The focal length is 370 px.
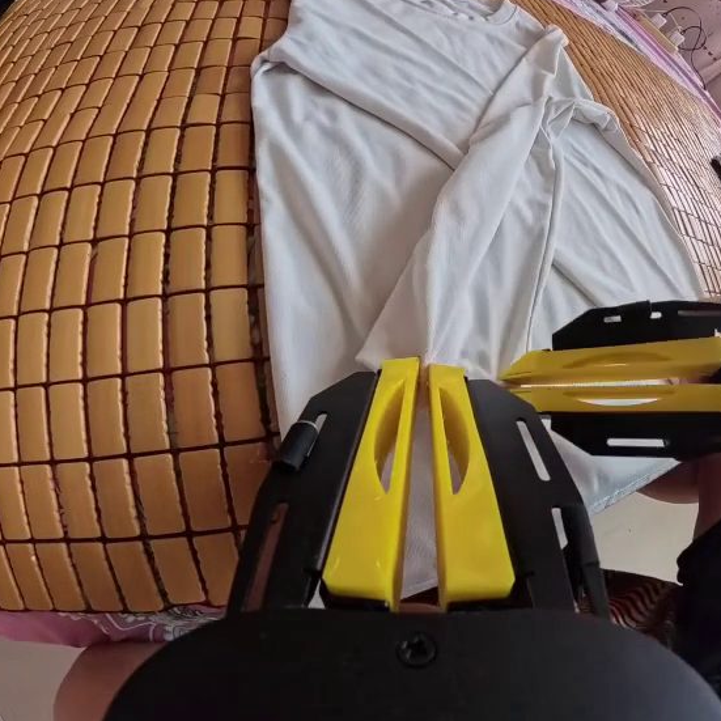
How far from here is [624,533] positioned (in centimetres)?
81.0

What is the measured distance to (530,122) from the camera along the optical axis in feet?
0.859

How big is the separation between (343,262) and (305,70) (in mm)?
162

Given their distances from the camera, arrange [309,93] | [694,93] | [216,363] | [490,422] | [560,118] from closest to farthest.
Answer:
[490,422] < [216,363] < [309,93] < [560,118] < [694,93]

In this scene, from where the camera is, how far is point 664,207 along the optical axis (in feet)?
1.007

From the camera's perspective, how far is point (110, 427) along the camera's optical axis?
15.7 centimetres

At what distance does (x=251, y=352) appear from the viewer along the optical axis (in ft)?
0.590

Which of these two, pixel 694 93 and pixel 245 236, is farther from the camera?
pixel 694 93

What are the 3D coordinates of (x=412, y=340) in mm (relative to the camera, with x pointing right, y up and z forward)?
(27, 10, 186)

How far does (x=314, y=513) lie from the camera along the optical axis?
74 millimetres

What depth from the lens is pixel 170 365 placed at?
170 millimetres

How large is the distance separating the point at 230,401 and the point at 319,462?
0.334 ft

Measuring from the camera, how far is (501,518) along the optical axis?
0.068 meters

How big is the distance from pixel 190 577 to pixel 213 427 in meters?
0.073

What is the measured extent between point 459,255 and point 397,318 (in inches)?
2.22

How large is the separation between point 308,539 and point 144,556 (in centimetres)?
13.4

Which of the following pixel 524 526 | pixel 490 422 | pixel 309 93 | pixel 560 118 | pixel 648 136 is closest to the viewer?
pixel 524 526

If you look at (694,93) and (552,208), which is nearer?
(552,208)

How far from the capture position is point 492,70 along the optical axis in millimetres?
293

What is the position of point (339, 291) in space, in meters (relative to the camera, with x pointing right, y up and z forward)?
(-0.012, 0.037, 0.196)

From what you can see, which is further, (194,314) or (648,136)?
(648,136)

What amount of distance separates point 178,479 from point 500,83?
42.2cm

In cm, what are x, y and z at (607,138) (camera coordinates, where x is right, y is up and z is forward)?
(27.6, 26.5, 31.5)
